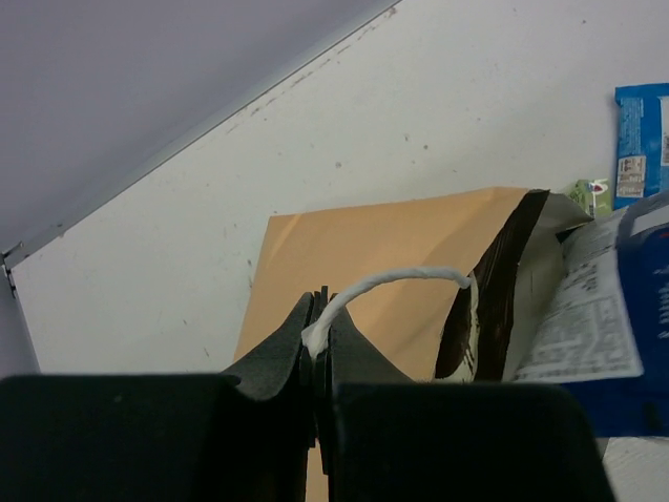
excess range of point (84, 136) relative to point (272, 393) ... 46.5 cm
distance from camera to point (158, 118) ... 56.6 cm
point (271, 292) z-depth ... 47.7 cm
